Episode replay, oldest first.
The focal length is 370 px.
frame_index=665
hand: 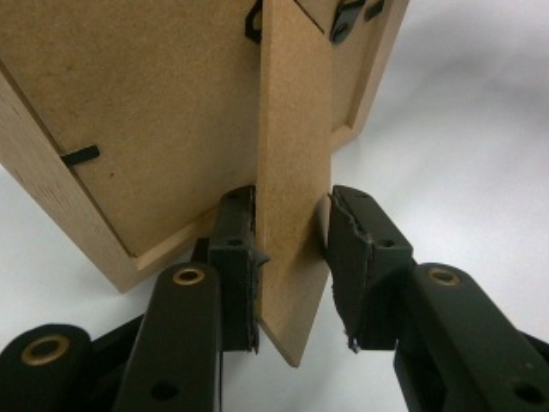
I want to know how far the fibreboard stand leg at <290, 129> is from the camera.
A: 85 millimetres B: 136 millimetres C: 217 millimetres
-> A: 85 millimetres
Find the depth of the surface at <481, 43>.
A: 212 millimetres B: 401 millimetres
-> A: 212 millimetres
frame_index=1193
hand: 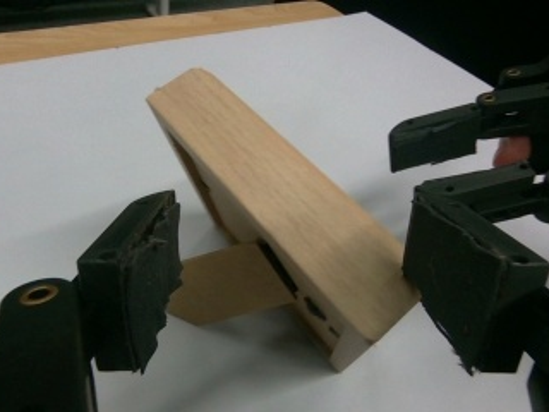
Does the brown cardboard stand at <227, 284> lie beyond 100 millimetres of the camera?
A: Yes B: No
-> A: Yes
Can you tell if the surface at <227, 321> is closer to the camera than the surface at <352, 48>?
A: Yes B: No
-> A: Yes
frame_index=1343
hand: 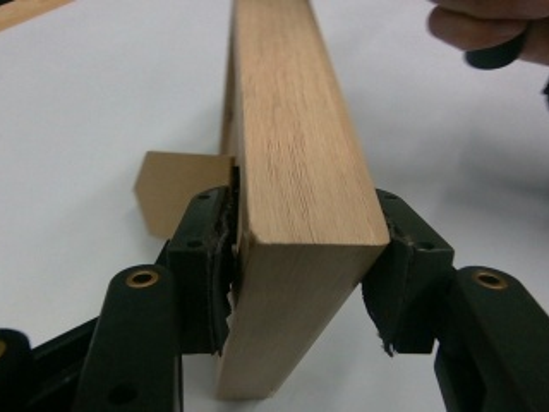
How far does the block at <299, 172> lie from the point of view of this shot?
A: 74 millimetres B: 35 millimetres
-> A: 74 millimetres
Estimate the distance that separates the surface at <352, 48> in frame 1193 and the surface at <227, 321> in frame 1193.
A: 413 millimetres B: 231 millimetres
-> A: 413 millimetres
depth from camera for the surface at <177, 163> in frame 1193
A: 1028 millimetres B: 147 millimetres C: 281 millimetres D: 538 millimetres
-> C: 281 millimetres
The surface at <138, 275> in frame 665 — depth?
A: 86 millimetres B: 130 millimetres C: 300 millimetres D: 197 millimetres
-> B: 130 millimetres
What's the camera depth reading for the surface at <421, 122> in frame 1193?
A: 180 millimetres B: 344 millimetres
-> A: 180 millimetres
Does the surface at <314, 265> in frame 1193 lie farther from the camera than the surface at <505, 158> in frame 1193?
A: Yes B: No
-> B: No
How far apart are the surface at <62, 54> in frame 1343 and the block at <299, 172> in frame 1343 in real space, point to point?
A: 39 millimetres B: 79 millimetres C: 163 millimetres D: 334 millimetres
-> D: 334 millimetres
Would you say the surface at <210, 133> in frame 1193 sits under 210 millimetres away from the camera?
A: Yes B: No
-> A: Yes
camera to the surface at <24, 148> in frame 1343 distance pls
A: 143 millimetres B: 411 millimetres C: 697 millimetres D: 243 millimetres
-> D: 243 millimetres
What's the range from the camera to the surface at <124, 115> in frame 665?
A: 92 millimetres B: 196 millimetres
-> A: 92 millimetres
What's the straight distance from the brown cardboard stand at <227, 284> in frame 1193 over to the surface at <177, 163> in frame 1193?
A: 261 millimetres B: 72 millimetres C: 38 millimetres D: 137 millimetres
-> D: 137 millimetres
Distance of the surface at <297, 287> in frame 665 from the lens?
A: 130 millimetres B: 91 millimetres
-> B: 91 millimetres
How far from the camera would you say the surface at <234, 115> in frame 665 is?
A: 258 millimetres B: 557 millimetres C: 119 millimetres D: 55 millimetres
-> C: 119 millimetres
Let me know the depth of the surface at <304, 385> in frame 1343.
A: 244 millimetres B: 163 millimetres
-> B: 163 millimetres
